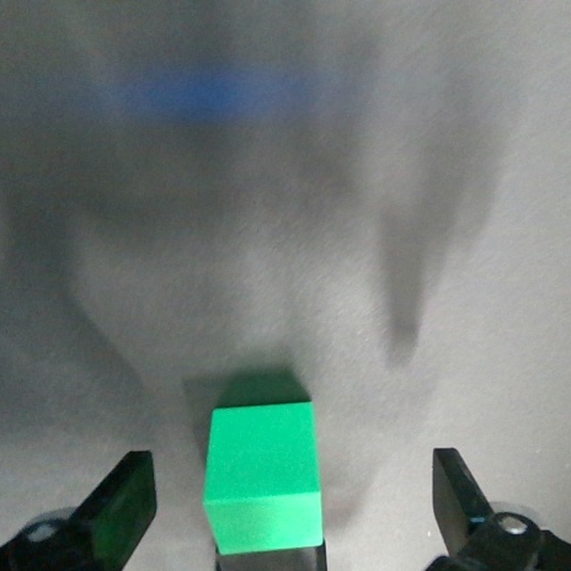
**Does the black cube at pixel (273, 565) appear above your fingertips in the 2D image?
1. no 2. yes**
1.

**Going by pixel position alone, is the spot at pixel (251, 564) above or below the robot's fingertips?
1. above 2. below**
2.

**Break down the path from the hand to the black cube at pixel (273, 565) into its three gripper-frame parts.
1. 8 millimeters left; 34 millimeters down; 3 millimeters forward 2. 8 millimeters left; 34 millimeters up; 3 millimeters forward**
1.

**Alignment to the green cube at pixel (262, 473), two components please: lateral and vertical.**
8 millimeters left; 13 millimeters up.

